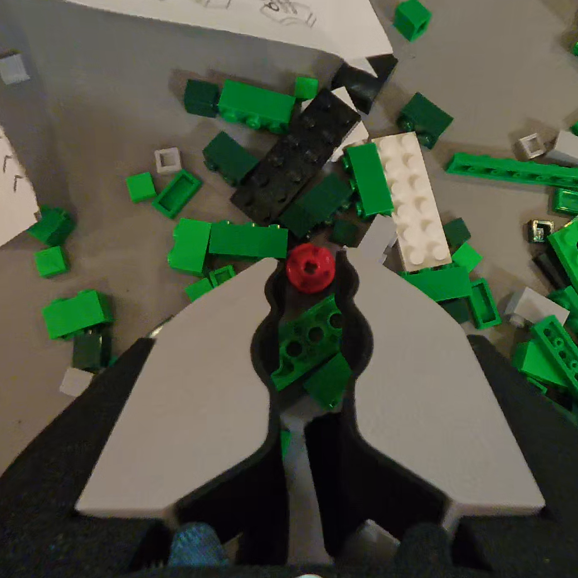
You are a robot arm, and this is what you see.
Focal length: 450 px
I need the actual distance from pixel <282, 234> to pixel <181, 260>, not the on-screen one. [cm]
3.2 centimeters
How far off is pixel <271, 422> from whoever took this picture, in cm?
7.6 centimeters
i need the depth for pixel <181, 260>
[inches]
5.5 inches
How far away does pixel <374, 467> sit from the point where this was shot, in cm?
6.8 centimeters
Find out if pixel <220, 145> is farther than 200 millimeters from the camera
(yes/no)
no
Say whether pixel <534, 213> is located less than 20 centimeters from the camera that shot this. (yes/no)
yes
